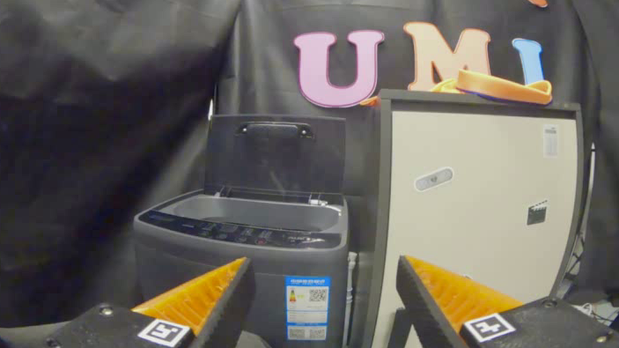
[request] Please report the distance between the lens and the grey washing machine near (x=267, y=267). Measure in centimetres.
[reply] 36.0 centimetres from the camera.
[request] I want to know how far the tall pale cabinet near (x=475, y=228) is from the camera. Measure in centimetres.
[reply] Approximately 36.2 centimetres.
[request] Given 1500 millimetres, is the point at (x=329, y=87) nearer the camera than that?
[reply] yes
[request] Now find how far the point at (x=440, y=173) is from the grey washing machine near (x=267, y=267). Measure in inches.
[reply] I get 10.7 inches.
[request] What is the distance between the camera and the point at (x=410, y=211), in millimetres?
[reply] That's 373 millimetres.
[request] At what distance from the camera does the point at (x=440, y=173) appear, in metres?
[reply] It's roughly 0.363 metres from the lens.
